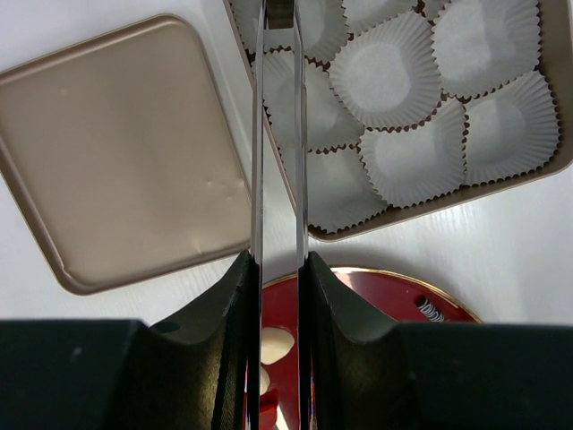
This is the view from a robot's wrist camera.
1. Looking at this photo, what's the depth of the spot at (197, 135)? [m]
Somewhere near 0.276 m.
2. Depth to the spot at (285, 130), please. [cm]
Approximately 24.4 cm.
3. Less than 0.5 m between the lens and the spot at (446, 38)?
Yes
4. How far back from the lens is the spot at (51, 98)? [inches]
Around 10.7 in.
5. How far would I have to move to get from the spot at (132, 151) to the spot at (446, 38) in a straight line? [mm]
That's roughly 248 mm.
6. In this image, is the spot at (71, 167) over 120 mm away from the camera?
Yes
